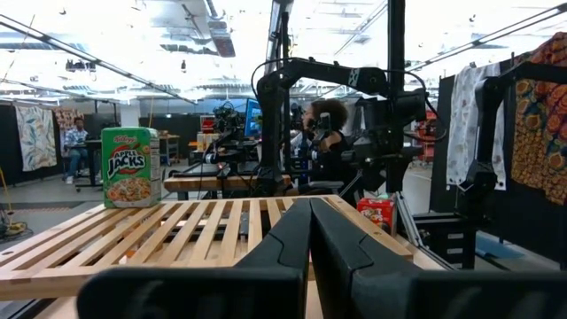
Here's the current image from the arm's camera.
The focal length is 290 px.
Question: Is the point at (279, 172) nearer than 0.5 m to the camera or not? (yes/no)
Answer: no

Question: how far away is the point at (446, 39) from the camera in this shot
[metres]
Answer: I'd estimate 4.382 m.

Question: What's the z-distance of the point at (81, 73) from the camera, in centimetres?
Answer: Depth: 494.0 cm.

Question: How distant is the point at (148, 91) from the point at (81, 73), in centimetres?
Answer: My estimate is 111.2 cm.

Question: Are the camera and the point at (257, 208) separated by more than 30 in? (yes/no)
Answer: no

